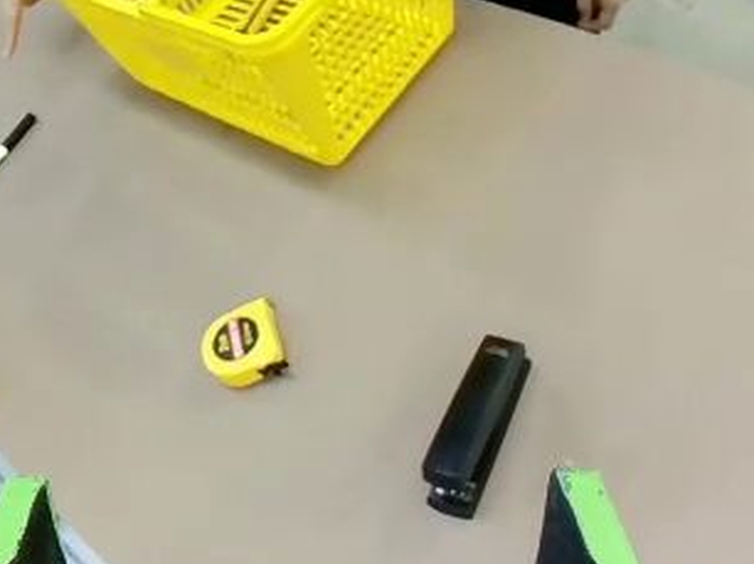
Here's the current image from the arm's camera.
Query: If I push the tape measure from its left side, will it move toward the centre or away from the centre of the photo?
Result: toward the centre
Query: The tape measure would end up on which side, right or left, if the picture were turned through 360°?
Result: left
